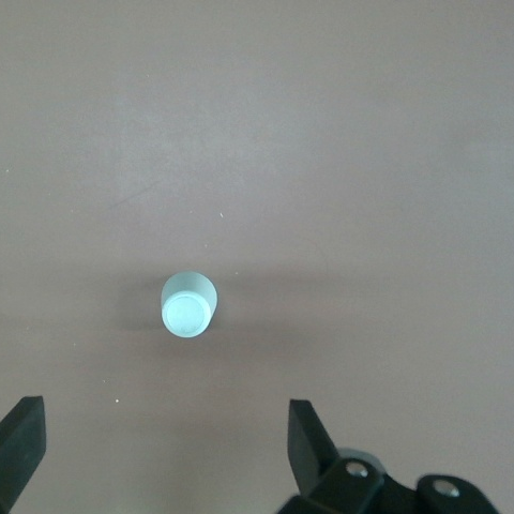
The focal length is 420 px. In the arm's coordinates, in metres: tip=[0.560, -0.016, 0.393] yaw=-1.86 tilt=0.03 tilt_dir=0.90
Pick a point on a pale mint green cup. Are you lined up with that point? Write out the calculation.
Pale mint green cup: at (189, 304)
Spot straight below the gripper: (195, 273)
Error right in the picture ≈ -0.005 m
Error up in the picture ≈ -0.025 m
Picture right, in the arm's axes = (cos(yaw), sin(yaw)) = (cos(-1.86), sin(-1.86)) = (-0.285, -0.958)
Picture up, in the arm's axes = (-sin(yaw), cos(yaw)) = (0.958, -0.285)
Move = error right × picture right + error up × picture up = -0.005 × (-0.285, -0.958) + (-0.025) × (0.958, -0.285) = (-0.023, 0.012) m
Goal = tip + move = (0.560, -0.016) + (-0.023, 0.012) = (0.537, -0.004) m
Length of the move = √((-0.023)² + 0.012²) = 0.026 m
Lined up (within 0.02 m)? 0.026 ≥ 0.02, so no
